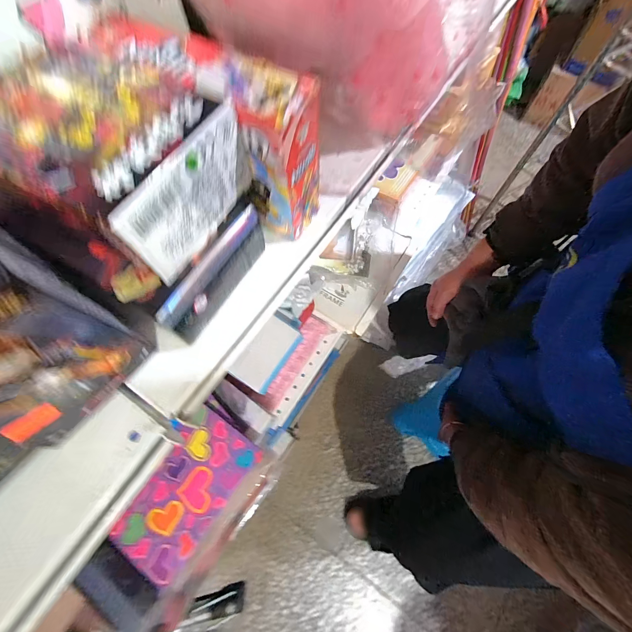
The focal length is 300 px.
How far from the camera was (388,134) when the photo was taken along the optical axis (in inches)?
10.14

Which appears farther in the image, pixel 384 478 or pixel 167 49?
pixel 384 478

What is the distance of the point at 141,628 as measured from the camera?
1.147ft

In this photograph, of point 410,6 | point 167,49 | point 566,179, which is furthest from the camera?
point 566,179

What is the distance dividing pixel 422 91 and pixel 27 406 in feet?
1.073

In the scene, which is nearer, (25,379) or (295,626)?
(25,379)

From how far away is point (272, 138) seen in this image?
6.15 inches

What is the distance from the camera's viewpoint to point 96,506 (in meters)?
0.173

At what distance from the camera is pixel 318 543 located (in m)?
0.894

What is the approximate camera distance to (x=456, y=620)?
33.07 inches

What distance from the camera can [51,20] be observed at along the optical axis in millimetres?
167

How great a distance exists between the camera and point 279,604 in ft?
2.783

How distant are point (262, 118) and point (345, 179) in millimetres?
122

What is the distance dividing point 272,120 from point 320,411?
97.6cm

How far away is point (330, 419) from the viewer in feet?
3.341

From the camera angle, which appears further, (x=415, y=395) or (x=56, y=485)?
(x=415, y=395)

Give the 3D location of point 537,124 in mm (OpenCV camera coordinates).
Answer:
(1060, -919, 1423)

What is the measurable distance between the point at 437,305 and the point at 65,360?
521 mm

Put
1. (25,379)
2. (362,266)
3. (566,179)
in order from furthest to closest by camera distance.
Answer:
(362,266)
(566,179)
(25,379)

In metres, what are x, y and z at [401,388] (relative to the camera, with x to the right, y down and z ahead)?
(0.304, 0.256, 1.048)

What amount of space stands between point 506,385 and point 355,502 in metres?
0.725

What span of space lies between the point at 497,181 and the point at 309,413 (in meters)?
1.420

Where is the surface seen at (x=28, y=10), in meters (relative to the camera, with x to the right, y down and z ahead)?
(-0.154, -0.163, 0.158)
